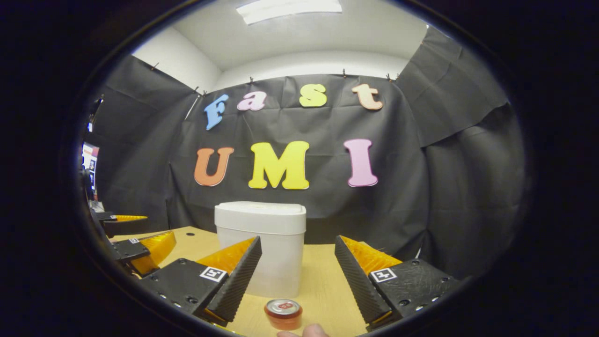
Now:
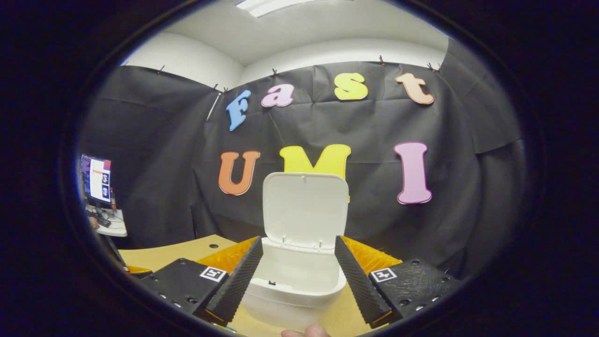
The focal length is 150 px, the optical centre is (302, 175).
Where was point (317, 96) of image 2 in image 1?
[284, 103]
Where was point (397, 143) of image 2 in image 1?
[346, 140]
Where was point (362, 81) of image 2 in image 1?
[323, 91]
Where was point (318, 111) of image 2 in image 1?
[285, 115]
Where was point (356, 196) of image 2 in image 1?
[314, 182]
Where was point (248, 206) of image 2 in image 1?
[221, 196]
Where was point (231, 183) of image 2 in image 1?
[206, 175]
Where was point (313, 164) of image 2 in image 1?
[278, 157]
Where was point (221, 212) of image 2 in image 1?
[196, 203]
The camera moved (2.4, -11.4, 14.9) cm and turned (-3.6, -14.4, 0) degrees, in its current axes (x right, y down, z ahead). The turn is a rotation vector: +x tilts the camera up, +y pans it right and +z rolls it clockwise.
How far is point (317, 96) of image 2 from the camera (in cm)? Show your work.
Same point in image 1: (284, 103)
Lens distortion: too large to triangulate
Estimated depth ~ 76.8 cm
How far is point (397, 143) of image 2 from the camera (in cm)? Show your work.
Same point in image 1: (346, 140)
Lens distortion: too large to triangulate
Estimated depth ~ 56.7 cm
